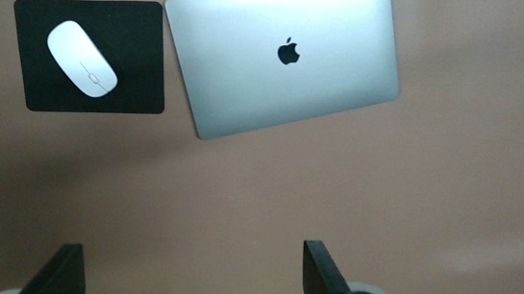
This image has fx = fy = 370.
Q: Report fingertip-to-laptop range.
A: Roughly 41.0 cm.
